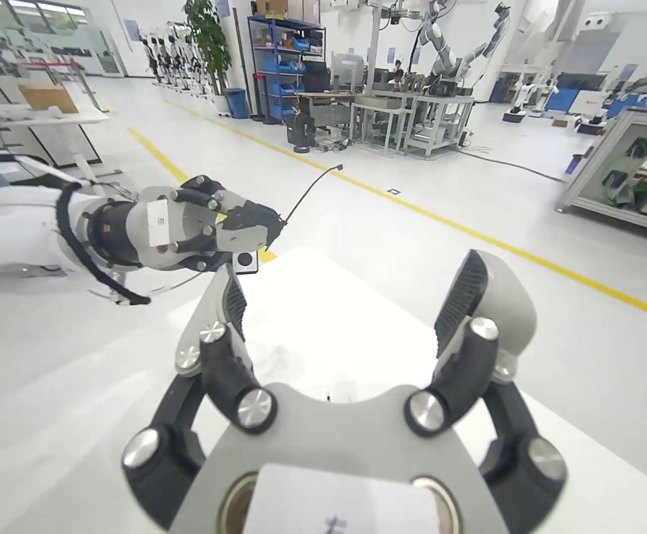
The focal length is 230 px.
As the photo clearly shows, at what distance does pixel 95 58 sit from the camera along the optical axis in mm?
4664

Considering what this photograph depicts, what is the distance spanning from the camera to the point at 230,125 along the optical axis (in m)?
4.318

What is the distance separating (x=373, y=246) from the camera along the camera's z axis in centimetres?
179.0

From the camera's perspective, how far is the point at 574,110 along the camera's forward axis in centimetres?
499.0

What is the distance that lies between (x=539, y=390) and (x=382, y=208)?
170.6 cm

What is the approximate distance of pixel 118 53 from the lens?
4835 millimetres

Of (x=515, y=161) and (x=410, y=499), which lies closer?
(x=410, y=499)

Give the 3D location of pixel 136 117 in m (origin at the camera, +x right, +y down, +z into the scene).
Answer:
(-3.807, -2.441, 4.146)

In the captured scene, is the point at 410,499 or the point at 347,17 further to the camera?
the point at 347,17

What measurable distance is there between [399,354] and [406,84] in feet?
14.386

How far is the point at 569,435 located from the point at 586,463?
31mm

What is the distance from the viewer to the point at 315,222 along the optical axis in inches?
78.51

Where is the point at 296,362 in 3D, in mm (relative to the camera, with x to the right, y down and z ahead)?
(-78, 189, 377)

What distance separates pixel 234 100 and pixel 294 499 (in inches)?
231.40

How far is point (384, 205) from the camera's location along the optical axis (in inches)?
90.79

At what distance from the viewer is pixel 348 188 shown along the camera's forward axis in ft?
8.447

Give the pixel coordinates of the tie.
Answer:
(307, 191)

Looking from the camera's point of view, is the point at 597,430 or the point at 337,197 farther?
the point at 337,197
